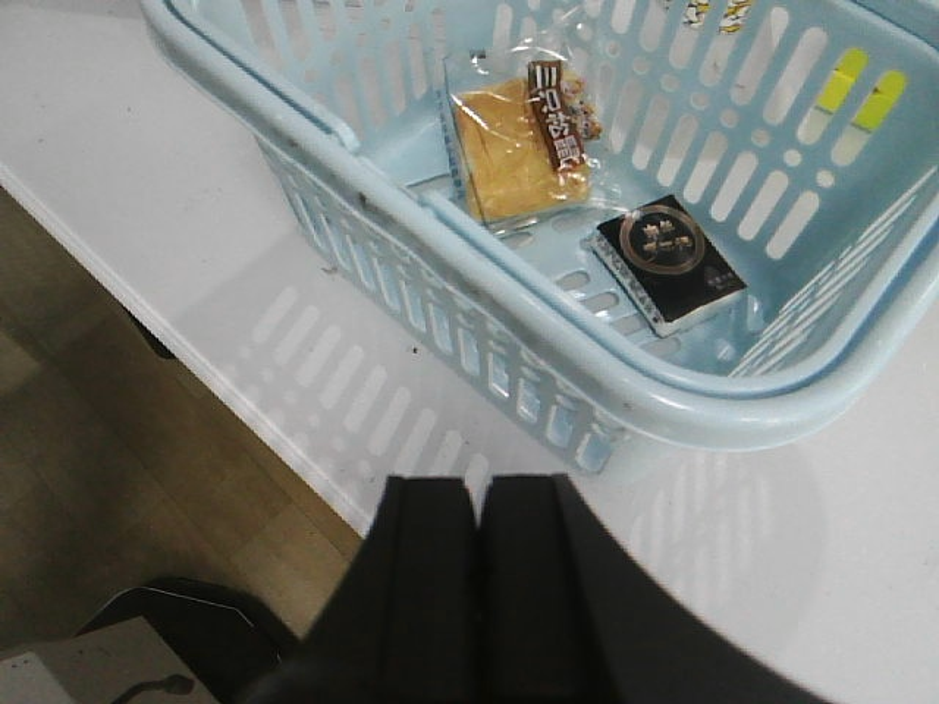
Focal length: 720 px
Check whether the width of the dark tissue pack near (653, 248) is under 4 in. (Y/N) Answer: Y
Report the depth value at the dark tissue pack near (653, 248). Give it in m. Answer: approx. 0.411 m
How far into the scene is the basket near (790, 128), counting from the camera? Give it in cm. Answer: approx. 35.7 cm
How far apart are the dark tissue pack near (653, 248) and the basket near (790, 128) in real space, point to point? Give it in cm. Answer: approx. 9.1 cm
